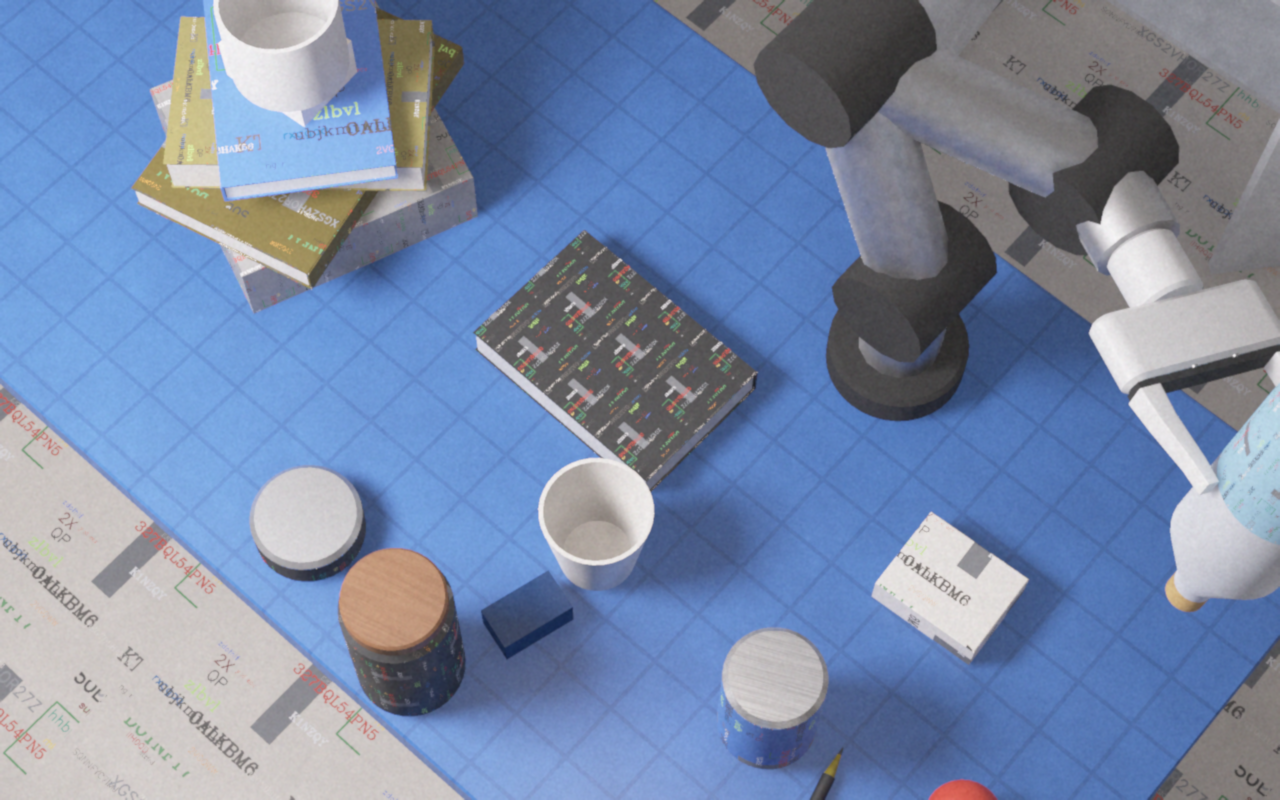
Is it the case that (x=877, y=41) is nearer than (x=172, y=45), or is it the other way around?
(x=877, y=41)

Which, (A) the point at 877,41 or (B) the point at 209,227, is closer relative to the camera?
(A) the point at 877,41

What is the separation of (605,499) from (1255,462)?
19.42 inches

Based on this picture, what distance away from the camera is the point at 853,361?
175.1 centimetres

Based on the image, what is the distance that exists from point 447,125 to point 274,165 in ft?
0.73

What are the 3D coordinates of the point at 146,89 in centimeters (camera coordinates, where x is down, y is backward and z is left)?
(-26.1, -189.4, 41.5)

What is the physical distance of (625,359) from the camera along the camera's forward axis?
5.759ft

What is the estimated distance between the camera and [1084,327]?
1.80 m

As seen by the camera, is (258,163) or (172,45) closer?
(258,163)

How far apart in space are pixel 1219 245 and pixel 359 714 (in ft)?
3.55

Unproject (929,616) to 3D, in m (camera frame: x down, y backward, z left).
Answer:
(0.160, -1.668, -0.214)

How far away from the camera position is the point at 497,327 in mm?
1766

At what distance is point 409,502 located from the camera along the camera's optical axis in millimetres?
1736

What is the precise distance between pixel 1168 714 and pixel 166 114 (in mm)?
910

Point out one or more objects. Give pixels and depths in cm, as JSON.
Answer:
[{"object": "box", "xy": [949, 588], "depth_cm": 167.8}, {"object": "jar", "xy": [402, 631], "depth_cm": 153.5}]

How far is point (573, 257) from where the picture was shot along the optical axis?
5.884 feet

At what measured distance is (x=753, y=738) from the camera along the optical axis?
158.3 cm

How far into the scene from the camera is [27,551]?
7.926 ft
